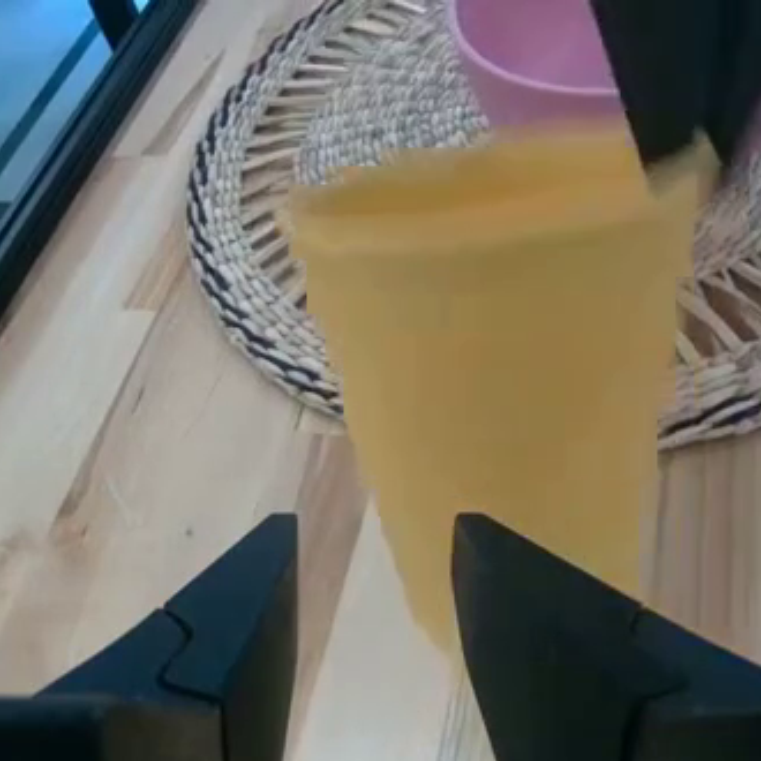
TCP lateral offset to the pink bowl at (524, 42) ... Right by 9 centimeters.
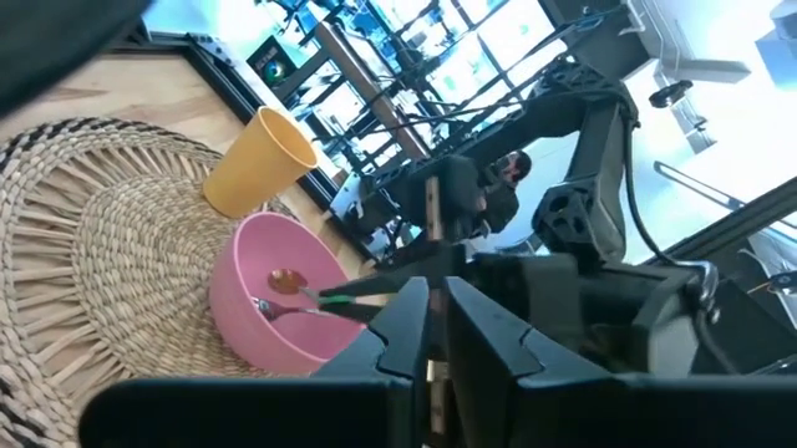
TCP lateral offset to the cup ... Left by 14 centimeters.
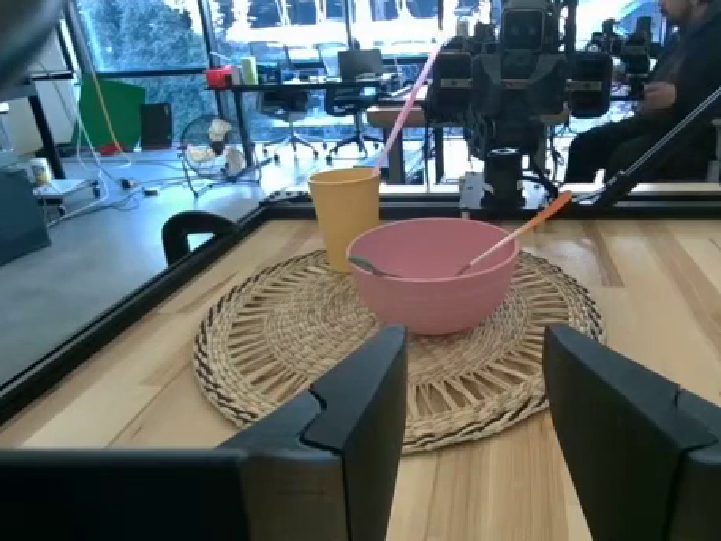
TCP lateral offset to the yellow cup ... Left by 10 centimeters.
